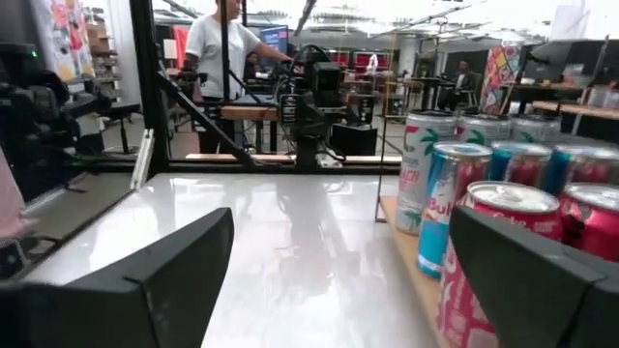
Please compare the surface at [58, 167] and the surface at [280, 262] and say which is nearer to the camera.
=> surface at [280, 262]
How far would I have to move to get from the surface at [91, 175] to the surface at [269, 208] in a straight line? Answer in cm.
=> 48.3
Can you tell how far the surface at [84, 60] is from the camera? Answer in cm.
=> 350.1
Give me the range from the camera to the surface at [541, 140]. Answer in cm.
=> 35.6
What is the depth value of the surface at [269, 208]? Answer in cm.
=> 58.5
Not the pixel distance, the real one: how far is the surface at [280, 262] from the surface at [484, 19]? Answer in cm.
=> 478.3
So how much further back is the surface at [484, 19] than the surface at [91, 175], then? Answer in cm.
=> 327.8
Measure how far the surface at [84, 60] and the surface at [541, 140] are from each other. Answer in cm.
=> 437.1
